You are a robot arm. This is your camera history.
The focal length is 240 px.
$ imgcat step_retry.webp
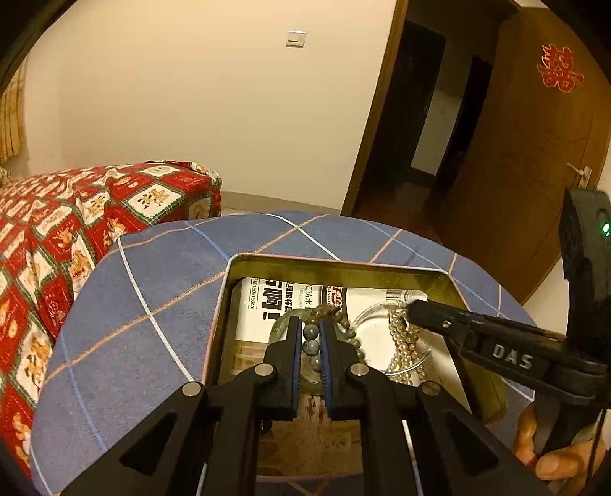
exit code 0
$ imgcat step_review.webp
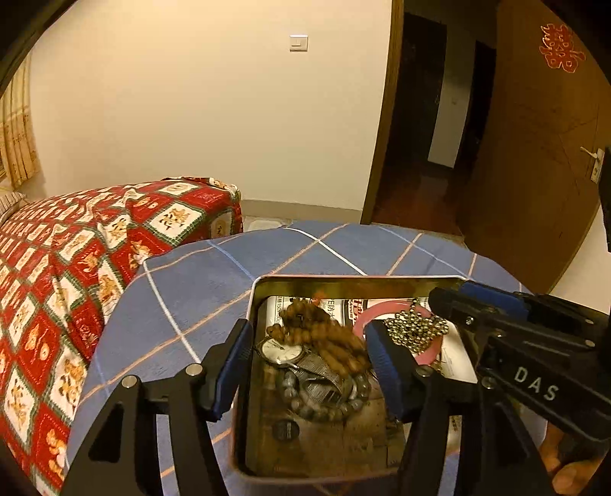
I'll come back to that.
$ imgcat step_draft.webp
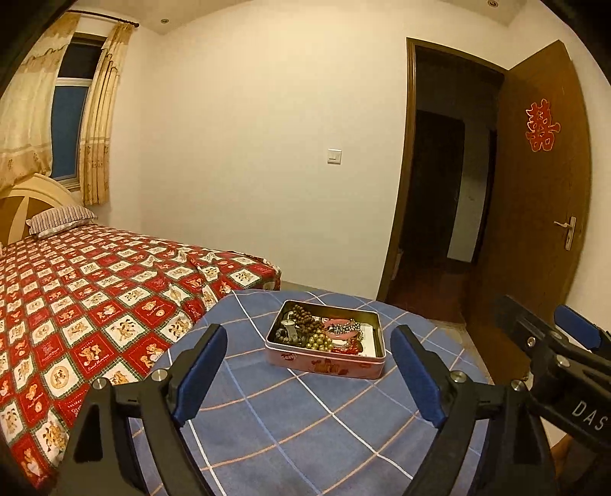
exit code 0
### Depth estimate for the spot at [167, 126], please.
Looks like 157.4 centimetres.

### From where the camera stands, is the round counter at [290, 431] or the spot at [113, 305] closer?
The round counter at [290, 431].

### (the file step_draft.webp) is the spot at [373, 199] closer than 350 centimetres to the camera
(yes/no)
yes

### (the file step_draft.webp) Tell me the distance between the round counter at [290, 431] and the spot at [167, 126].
Around 231.7 centimetres.

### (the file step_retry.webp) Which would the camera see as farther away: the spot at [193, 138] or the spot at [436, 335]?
That would be the spot at [193, 138].

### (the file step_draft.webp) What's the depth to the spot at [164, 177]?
Somewhere near 174.2 centimetres.

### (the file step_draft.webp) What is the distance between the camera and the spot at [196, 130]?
154.0 centimetres.

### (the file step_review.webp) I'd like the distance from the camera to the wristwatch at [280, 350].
I'd estimate 15.7 centimetres.

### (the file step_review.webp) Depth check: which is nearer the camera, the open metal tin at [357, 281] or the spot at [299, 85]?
I'd say the open metal tin at [357, 281].

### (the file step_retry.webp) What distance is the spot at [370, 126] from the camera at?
The spot at [370, 126] sits about 105.6 centimetres away.

